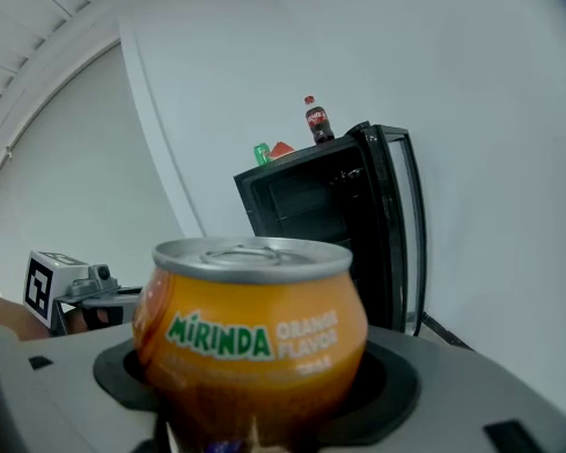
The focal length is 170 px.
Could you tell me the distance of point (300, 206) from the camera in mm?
783

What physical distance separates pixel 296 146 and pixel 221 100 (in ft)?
1.39

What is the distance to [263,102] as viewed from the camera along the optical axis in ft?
2.31

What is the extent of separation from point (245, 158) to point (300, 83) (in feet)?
1.42

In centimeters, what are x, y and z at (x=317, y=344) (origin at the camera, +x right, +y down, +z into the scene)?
(1.5, 4.5, 6.0)

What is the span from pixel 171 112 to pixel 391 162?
3.209 ft

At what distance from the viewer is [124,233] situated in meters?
0.74

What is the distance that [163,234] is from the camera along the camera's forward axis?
793 millimetres

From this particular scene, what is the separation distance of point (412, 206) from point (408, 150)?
0.755 feet

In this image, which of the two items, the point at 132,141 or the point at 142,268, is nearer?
the point at 132,141

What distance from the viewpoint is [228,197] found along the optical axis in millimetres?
799

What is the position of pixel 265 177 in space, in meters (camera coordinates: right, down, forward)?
(-0.047, -0.137, 0.481)

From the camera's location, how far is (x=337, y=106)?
70.7 cm

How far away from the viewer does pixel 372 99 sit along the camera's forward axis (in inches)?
27.12

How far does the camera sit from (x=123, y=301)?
0.11 m

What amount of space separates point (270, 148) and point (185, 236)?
1.981 ft

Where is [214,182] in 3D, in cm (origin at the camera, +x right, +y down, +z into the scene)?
(-32.3, -21.5, 78.3)

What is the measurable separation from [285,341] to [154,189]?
972 mm

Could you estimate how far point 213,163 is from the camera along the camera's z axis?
764 mm
